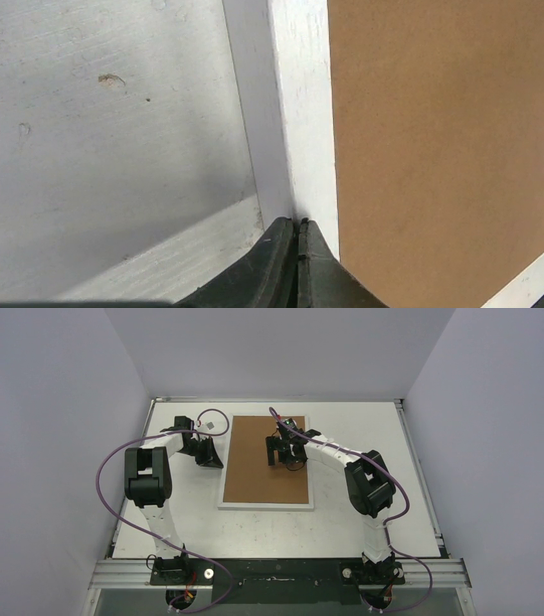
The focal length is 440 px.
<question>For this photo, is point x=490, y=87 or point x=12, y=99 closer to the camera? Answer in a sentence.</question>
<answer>Of point x=490, y=87 and point x=12, y=99, nearest the camera position is point x=12, y=99.</answer>
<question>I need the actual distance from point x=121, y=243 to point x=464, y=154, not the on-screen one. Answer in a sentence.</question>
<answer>In the real scene, point x=121, y=243 and point x=464, y=154 are separated by 152 millimetres, point to point.</answer>
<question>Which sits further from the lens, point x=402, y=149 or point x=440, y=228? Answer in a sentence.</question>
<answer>Looking at point x=440, y=228 and point x=402, y=149, the one further back is point x=440, y=228.</answer>
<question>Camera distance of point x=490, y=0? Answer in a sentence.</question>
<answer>Along the camera's viewing axis, point x=490, y=0 is 168 millimetres out.</answer>
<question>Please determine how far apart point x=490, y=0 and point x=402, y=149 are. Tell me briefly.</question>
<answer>Straight-line distance, point x=490, y=0 to point x=402, y=149: 68 millimetres.</answer>
